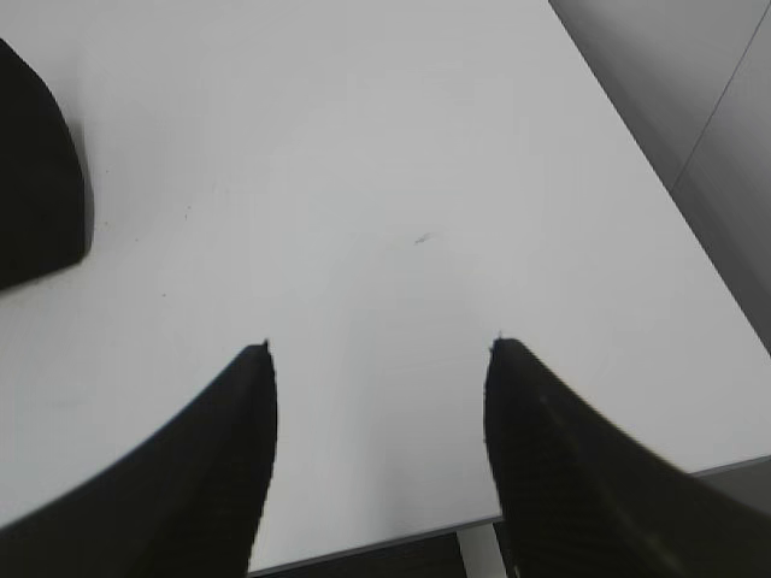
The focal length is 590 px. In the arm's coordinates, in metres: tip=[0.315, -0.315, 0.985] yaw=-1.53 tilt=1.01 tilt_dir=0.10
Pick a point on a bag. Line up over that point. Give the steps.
Bag: pixel (36, 181)
Where the gripper would land: (411, 547)
Gap right in the image ≈ -0.216 m
Gap up in the image ≈ 0.198 m
Image right, in the arm's axes = (cos(yaw), sin(yaw)) = (cos(-1.53), sin(-1.53)) = (0.041, -0.999)
Image up, in the arm's axes = (-sin(yaw), cos(yaw)) = (0.999, 0.041)
Move = gap right * image right + gap up * image up = -0.216 * (0.041, -0.999) + 0.198 * (0.999, 0.041) = (0.189, 0.224) m
New position = tip + move = (0.315, -0.315) + (0.189, 0.224) = (0.504, -0.091) m
Length of the move = sqrt(0.189^2 + 0.224^2) = 0.293 m
Lined up to begin with (within 0.02 m)? 0.293 >= 0.02, so no
